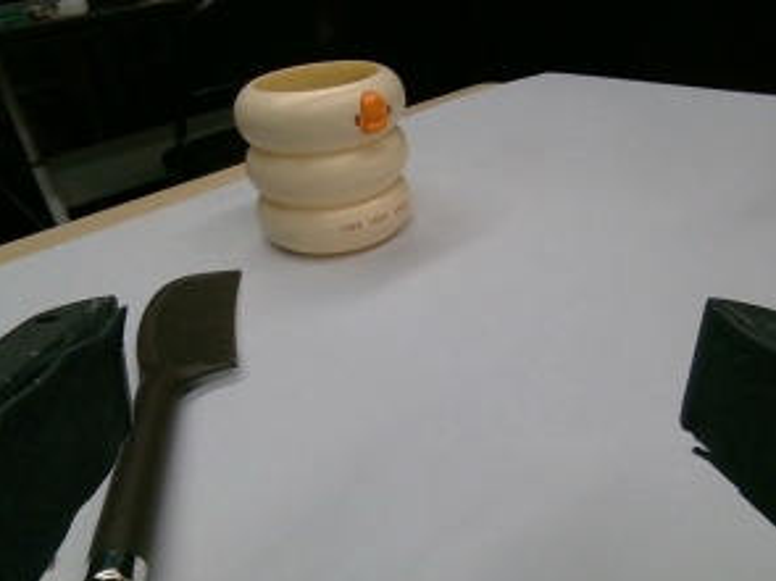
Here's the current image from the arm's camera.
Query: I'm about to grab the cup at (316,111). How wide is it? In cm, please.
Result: 9.6
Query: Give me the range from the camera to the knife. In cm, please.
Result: 29.5
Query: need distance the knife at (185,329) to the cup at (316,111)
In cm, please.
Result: 13.5
